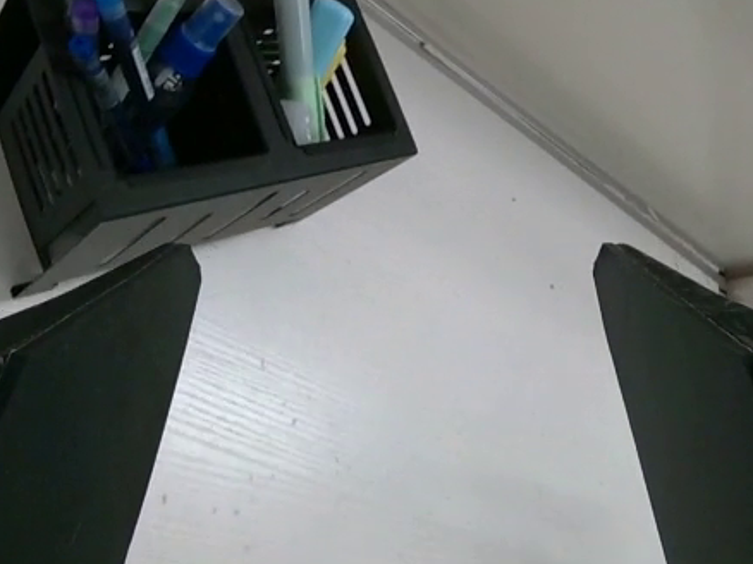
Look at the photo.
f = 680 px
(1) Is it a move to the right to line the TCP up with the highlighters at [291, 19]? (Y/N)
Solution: N
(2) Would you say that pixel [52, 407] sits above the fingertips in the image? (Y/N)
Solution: N
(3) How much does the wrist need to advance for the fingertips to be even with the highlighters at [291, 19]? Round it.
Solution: around 8 inches
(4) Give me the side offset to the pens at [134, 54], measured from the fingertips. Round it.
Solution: 5 inches left
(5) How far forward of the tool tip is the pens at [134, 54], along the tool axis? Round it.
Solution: around 6 inches
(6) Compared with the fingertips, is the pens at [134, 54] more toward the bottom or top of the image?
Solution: top
